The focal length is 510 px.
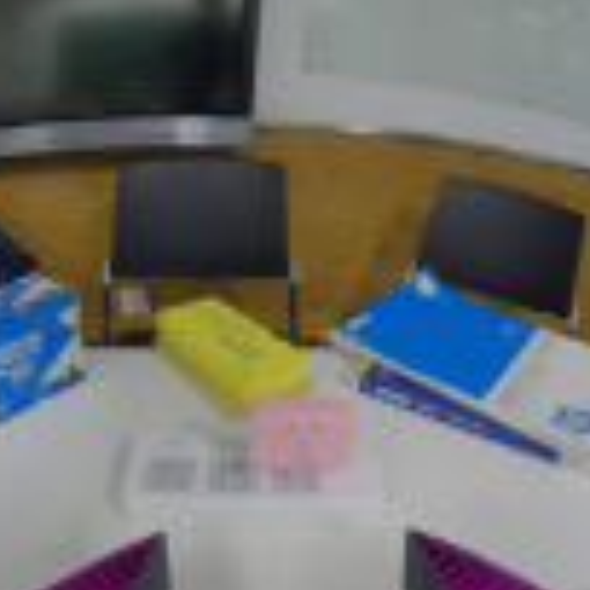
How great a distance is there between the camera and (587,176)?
1.63 metres

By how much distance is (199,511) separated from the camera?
12.05 inches

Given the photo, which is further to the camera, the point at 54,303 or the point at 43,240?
the point at 43,240

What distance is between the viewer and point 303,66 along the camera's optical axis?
4.480 feet

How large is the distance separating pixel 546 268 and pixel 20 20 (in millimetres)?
1551

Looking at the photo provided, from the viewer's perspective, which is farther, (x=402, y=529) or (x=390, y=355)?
(x=390, y=355)

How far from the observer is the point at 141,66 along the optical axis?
1.18m

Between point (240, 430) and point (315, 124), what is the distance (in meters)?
1.20

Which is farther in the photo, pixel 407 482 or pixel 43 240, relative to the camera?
pixel 43 240

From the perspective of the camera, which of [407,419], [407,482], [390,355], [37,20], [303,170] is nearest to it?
[407,482]

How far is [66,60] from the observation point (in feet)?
3.71

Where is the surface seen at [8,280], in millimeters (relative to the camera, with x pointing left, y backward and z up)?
(703, -1108, 53)

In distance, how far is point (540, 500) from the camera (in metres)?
0.36

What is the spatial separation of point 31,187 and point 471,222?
126.1 cm

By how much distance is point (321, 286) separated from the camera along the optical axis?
1.64 metres

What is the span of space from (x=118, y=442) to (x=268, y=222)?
910 mm

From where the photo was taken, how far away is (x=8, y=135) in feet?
3.89

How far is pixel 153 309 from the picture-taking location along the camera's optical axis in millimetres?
1601

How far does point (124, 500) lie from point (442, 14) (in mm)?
1539

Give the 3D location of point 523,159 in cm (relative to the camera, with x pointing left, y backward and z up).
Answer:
(-77.3, -156.3, 48.1)

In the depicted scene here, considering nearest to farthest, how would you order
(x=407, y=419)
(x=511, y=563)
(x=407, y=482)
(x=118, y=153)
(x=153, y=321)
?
(x=511, y=563) → (x=407, y=482) → (x=407, y=419) → (x=118, y=153) → (x=153, y=321)

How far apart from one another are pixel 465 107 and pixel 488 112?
0.09 m

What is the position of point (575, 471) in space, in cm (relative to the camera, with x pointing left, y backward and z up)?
(-25.5, -38.6, -15.2)
